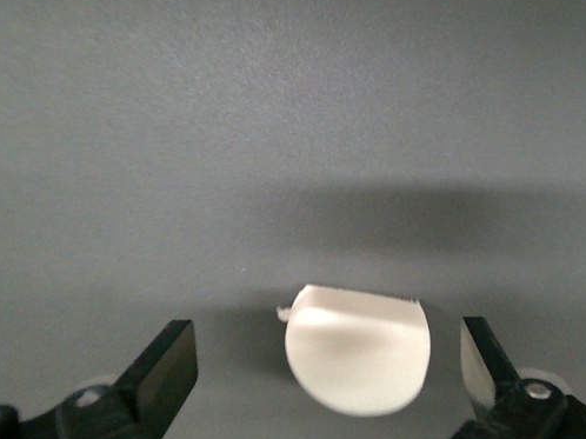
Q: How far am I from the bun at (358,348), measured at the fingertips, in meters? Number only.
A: 0.030
